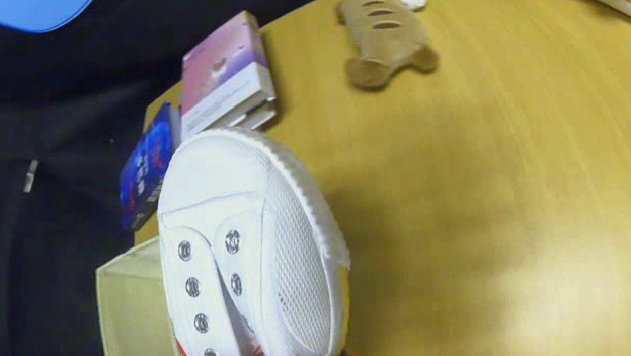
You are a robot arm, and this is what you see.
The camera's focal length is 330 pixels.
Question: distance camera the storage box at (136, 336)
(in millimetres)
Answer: I'd estimate 376 millimetres.

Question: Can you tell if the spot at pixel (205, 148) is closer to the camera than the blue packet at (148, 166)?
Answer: Yes.

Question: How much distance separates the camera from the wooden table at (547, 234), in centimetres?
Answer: 26.2 centimetres or so.

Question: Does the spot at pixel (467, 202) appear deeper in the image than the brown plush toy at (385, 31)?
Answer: No.

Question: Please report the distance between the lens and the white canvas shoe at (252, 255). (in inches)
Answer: 4.6 inches or so.

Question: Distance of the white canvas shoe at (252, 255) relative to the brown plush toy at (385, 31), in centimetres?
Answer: Best guess: 37.8 centimetres.

